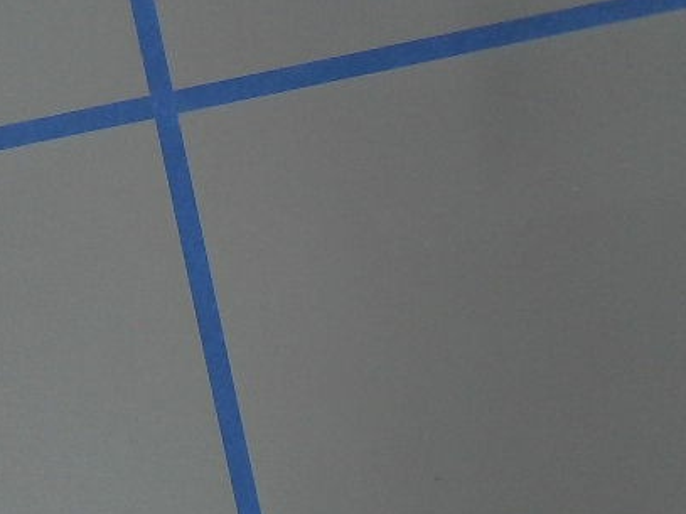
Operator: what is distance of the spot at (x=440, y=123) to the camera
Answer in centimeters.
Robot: 33.6 cm
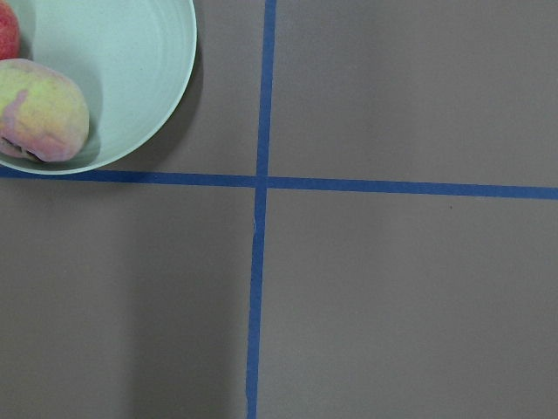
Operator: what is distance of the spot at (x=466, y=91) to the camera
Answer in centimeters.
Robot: 36.7 cm
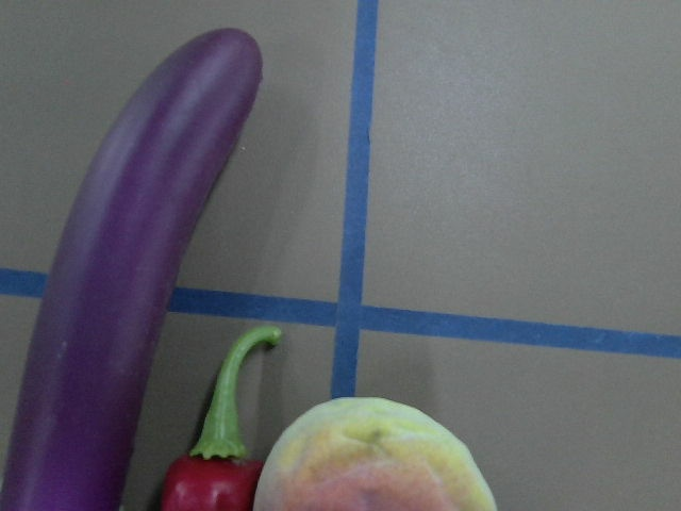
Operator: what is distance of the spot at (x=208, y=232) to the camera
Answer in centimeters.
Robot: 20.3 cm
